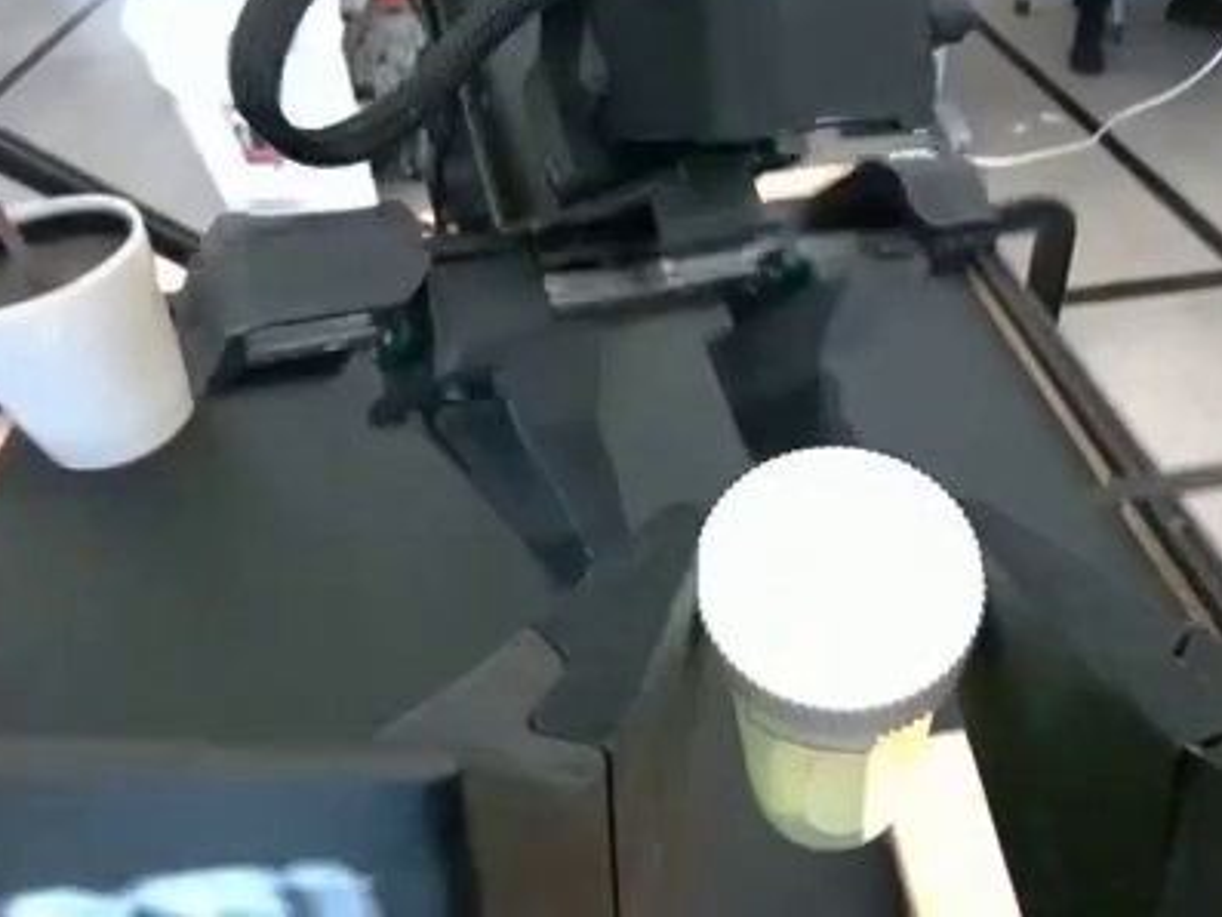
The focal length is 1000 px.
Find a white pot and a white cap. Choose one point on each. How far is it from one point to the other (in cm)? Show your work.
White pot: pixel (72, 352), depth ≈ 57.3 cm
White cap: pixel (835, 546), depth ≈ 9.2 cm
Offset in the image plane ≈ 38.8 cm
Depth offset = 57.3 - 9.2 = 48.1 cm
Total distance = sqrt(offset in the image plane^2 + depth offset^2) = sqrt(38.8^2 + 48.1^2) = 61.8 cm
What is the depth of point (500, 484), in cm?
20.8
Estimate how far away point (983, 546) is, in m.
0.093
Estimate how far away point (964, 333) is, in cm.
71.1
